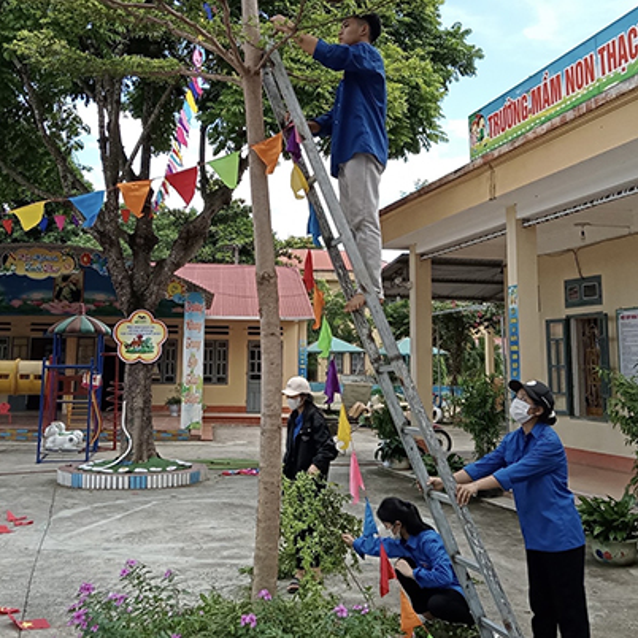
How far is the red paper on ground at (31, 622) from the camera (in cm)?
399.9
